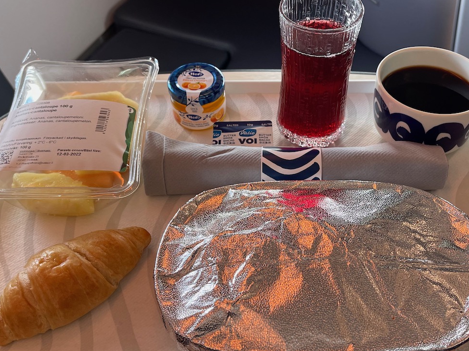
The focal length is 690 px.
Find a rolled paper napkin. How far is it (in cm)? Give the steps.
Position in the image: (247, 166)
Edge pixels: (143, 166), (446, 164)
Apparent span = sqrt((446 - 143)**2 + (166 - 164)**2) = 303 px
Actual span ~ 19.0 cm
Distance from the camera = focal length * actual span / apparent span = 690 * 19.0 / 303 = 43.3 cm
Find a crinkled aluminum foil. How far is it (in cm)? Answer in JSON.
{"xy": [322, 276], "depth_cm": 36.8}
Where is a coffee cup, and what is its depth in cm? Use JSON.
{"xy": [435, 97], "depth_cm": 44.5}
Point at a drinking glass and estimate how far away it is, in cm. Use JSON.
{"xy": [316, 61], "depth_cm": 42.9}
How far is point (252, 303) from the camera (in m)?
0.36
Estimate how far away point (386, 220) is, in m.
0.39
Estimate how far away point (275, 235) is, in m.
0.39
